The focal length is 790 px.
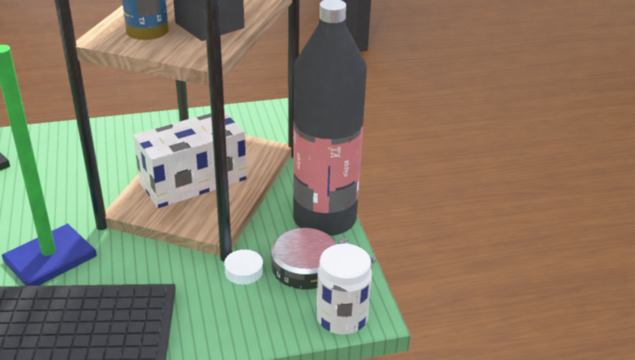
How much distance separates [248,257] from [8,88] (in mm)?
347

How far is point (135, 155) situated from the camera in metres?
1.198

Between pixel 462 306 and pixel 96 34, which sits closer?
pixel 96 34

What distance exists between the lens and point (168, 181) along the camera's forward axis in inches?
41.42

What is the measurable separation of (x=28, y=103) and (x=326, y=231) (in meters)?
1.814

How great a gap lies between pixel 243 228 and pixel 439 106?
165.6 cm

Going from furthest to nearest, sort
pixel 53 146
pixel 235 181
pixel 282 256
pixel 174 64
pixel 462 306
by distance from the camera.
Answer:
pixel 462 306
pixel 53 146
pixel 235 181
pixel 282 256
pixel 174 64

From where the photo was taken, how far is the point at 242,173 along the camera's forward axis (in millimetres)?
1116

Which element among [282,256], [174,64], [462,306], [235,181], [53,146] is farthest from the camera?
[462,306]

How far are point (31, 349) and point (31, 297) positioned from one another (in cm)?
8.3

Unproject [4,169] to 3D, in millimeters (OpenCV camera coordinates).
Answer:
(-460, -16, 1161)

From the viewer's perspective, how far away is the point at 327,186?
1008 millimetres

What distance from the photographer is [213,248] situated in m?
1.016

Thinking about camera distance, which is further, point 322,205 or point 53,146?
point 53,146

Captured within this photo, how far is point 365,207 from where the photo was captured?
217.1 cm

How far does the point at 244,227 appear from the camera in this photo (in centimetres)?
106.3

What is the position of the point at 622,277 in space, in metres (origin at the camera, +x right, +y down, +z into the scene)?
(0.759, 0.243, 1.969)

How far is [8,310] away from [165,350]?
0.641ft

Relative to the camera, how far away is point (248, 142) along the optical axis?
3.943ft

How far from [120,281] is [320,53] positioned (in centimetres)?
37.3

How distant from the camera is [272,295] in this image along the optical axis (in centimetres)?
96.7

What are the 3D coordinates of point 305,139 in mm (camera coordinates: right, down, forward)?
(-14, -50, 978)

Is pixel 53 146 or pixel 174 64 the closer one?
pixel 174 64
